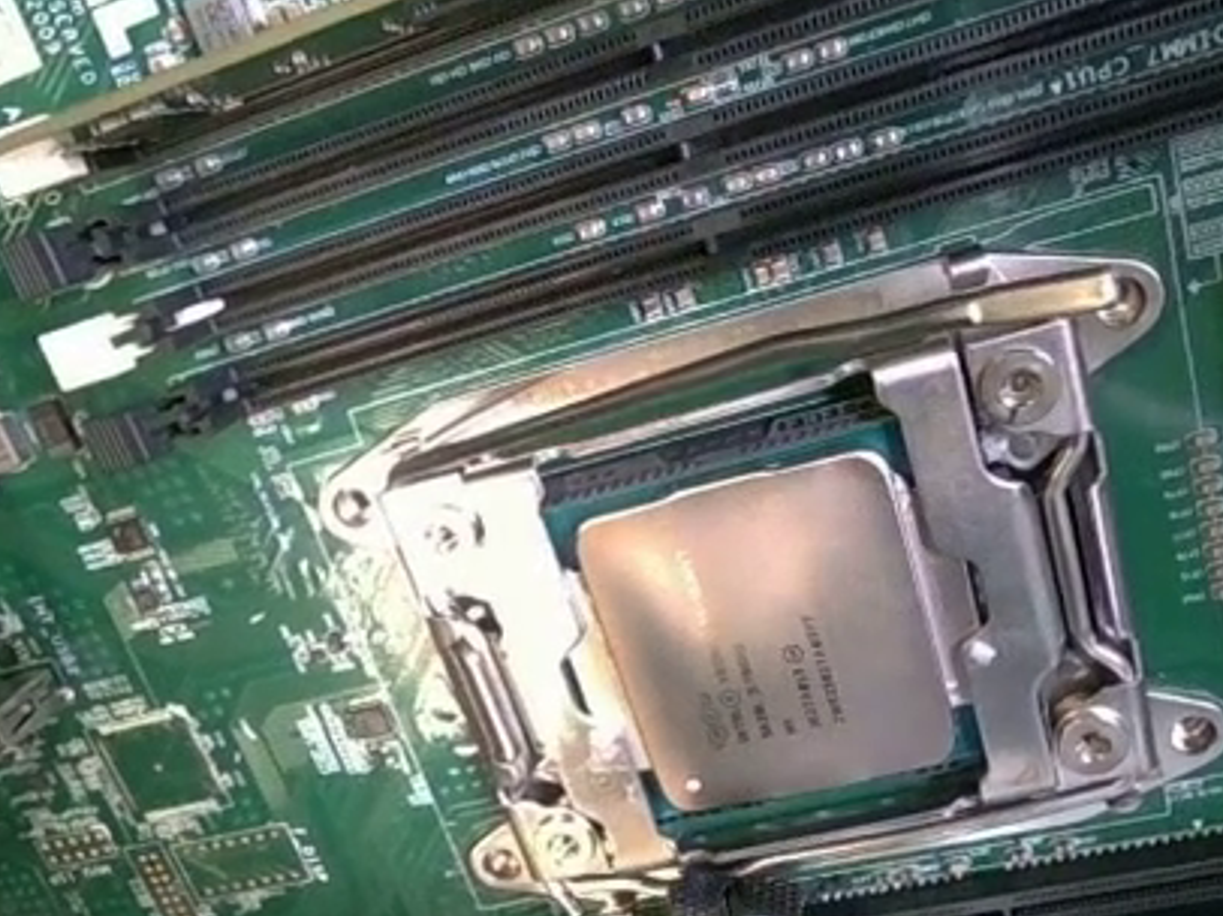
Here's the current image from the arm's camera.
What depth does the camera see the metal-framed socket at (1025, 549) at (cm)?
13.7 cm

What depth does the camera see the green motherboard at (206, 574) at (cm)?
16.1 cm

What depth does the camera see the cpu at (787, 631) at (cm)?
14.3 cm

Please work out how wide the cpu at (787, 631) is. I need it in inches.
1.5 in

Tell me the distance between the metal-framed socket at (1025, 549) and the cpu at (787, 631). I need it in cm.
2.9 cm

